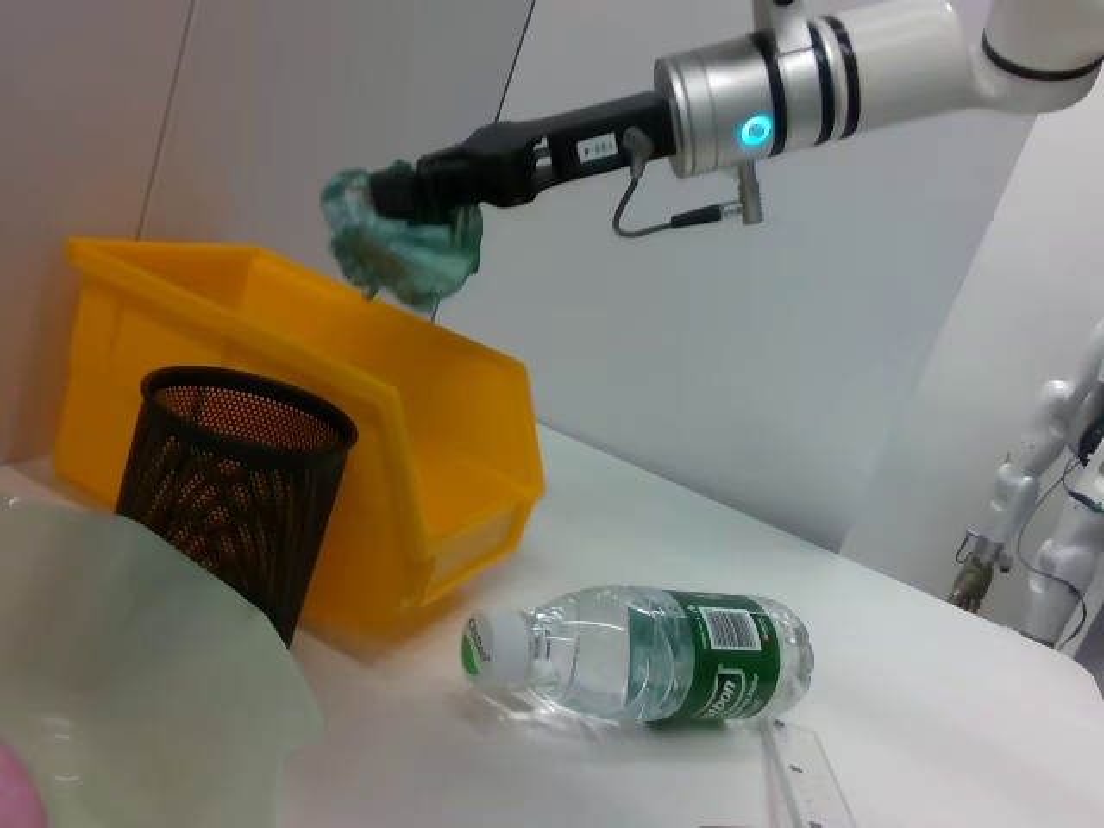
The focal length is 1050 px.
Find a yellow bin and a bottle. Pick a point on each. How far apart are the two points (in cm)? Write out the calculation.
Yellow bin: pixel (442, 482), depth ≈ 56.8 cm
Bottle: pixel (618, 654), depth ≈ 45.3 cm
Difference in the image plane ≈ 11.0 cm
Depth difference = 56.8 - 45.3 = 11.5 cm
Total distance = sqrt(difference in the image plane^2 + depth difference^2) = sqrt(11.0^2 + 11.5^2) = 15.9 cm
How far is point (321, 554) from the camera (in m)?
0.463
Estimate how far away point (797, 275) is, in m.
0.834
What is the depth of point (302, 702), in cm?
32.8
